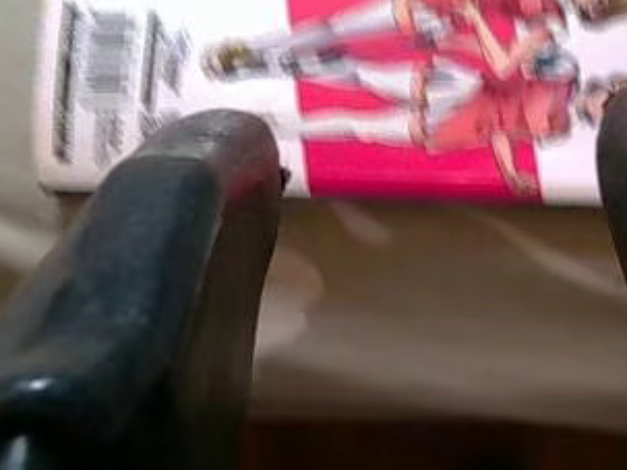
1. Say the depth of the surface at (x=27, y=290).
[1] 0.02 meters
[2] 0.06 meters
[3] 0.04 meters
[2] 0.06 meters
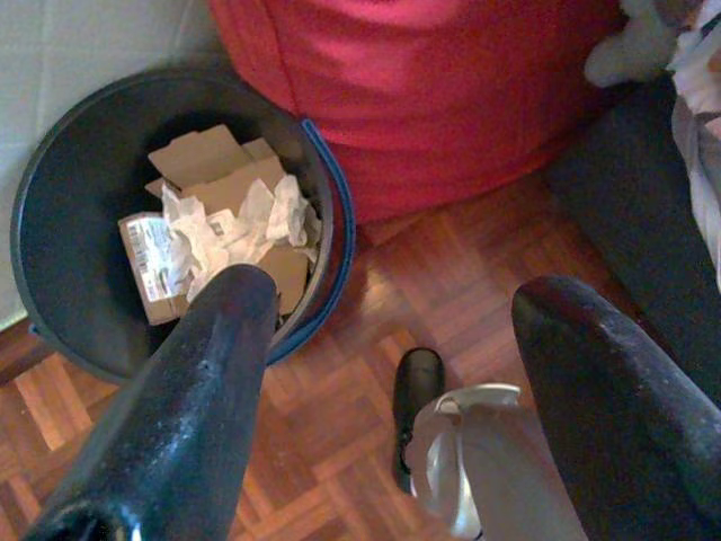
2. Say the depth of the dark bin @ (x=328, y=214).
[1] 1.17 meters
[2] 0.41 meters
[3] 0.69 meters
[2] 0.41 meters
